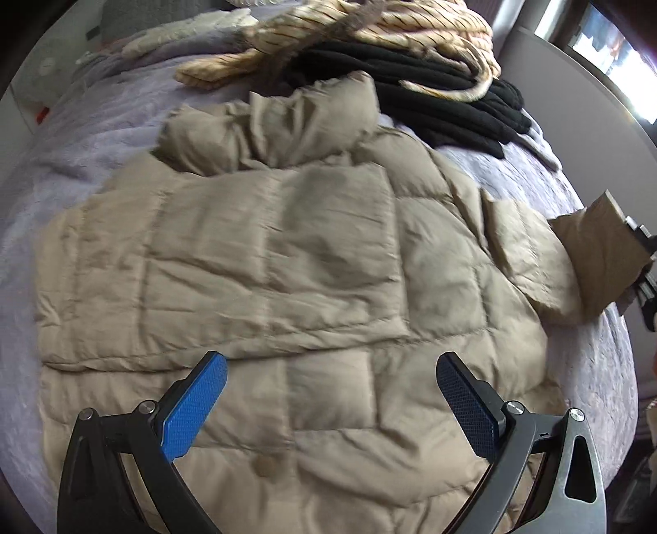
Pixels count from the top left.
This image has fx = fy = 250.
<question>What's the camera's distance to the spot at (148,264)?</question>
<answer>~15.3 centimetres.</answer>
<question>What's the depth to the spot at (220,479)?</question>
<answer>~12.2 centimetres.</answer>
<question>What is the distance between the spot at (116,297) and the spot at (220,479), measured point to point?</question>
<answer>~15.6 centimetres.</answer>
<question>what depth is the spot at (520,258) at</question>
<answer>~22.6 centimetres.</answer>
